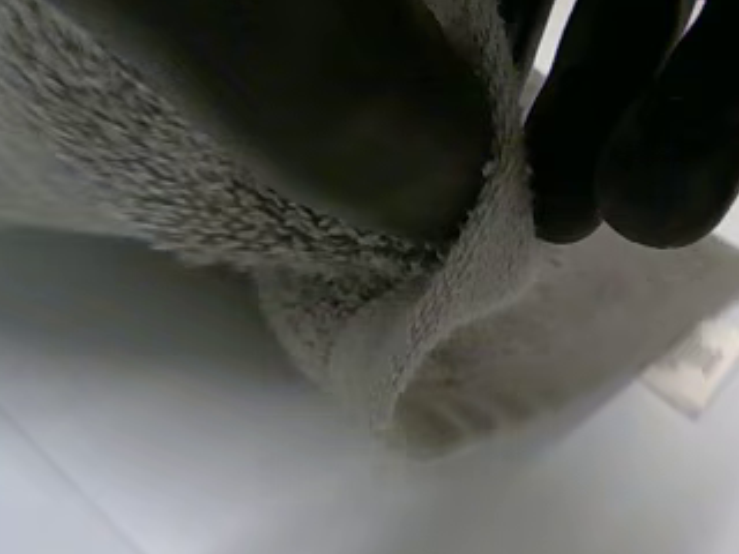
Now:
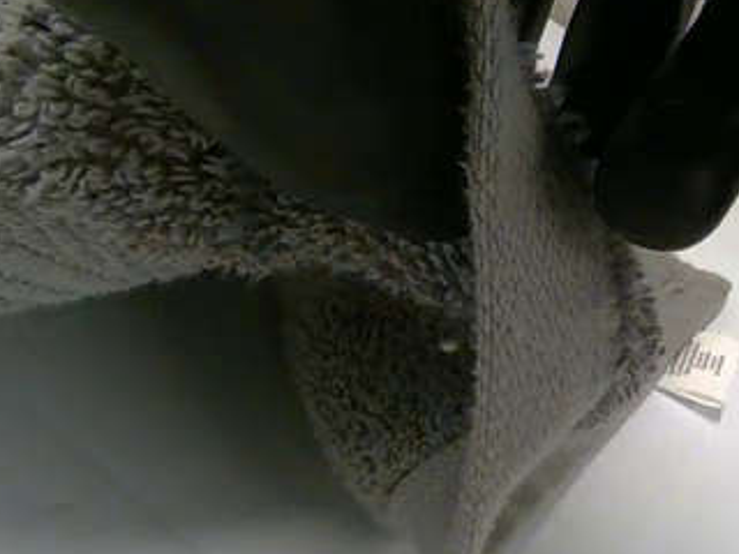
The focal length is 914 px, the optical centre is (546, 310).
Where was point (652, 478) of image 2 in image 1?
[664, 514]
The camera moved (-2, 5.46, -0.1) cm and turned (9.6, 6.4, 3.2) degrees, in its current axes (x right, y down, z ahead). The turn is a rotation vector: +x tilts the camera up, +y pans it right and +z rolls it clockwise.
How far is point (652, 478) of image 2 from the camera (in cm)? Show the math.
Match in image 1: (664, 514)
Lens distortion: small
With the camera's turn undone = (664, 514) rotated by (-9.6, -6.4, -3.2) degrees = (581, 676)
Shift in y = 676 − 478 = 198 px
Pixels from centre = 676 − 310 = 366 px
Depth = (focal length × move down − pixels from centre × move ahead) ÷ shift = (914 × 5.46 − 366 × (-0.1)) ÷ 198 = (4990.44 − (-36.6)) ÷ 198 = 5027.04 ÷ 198 = 25.4 cm
